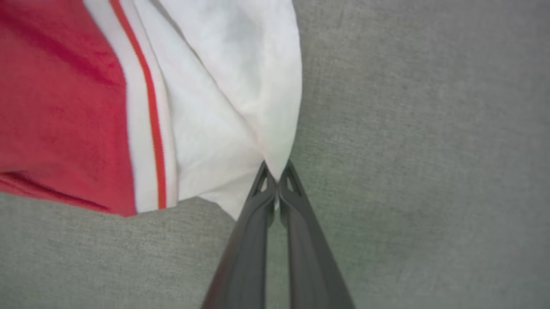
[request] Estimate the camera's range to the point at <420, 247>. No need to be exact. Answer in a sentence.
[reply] Seen from the camera, the point at <420, 247> lies at a depth of 13 centimetres.
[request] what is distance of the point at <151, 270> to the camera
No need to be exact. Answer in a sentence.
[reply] Relative to the camera, the point at <151, 270> sits at a depth of 11 centimetres.
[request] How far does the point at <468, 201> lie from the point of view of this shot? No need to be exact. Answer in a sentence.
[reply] The point at <468, 201> is at a depth of 13 centimetres.
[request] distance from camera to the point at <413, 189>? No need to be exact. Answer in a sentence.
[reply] The point at <413, 189> appears at a camera distance of 12 centimetres.
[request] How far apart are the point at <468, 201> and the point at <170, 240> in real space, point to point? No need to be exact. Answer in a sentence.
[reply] The point at <170, 240> lies at a distance from the point at <468, 201> of about 18 centimetres.
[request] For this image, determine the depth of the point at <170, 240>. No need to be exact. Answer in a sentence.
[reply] The distance from the camera to the point at <170, 240> is 11 centimetres.
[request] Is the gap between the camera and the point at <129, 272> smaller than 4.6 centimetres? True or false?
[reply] False.
